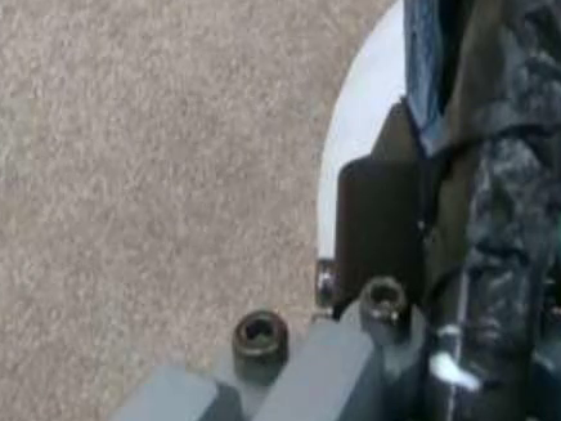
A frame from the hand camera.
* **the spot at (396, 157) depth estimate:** 0.123 metres
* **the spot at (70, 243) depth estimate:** 0.407 metres
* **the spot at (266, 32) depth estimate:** 0.474 metres
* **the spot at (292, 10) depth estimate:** 0.485 metres
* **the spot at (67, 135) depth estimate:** 0.418 metres
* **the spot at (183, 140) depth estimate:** 0.440 metres
